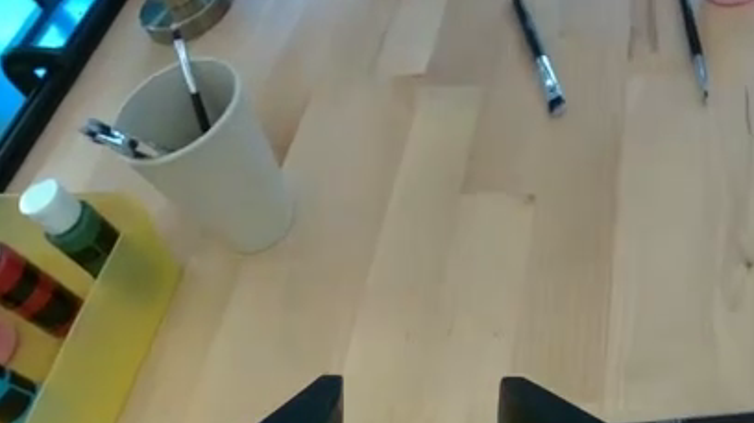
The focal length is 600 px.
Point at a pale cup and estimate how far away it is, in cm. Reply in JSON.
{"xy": [211, 145], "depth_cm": 32.0}
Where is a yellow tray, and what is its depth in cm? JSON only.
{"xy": [50, 381], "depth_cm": 32.0}
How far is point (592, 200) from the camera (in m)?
0.35
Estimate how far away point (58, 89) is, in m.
0.60
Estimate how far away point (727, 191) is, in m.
0.33
